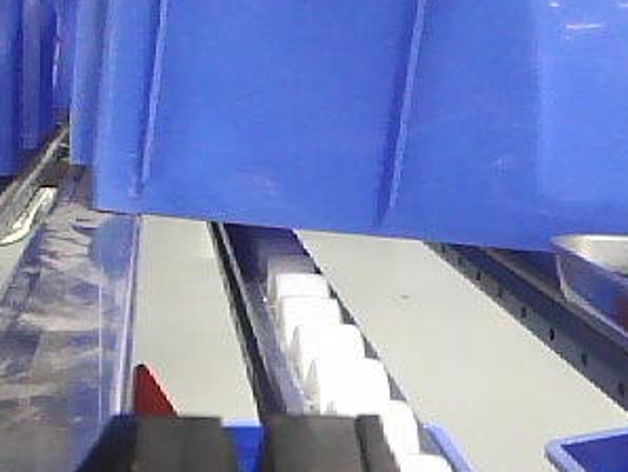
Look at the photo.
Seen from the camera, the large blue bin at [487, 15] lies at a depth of 17 inches.
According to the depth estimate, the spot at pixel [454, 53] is 17 inches from the camera.
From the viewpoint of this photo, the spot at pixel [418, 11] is 16 inches away.
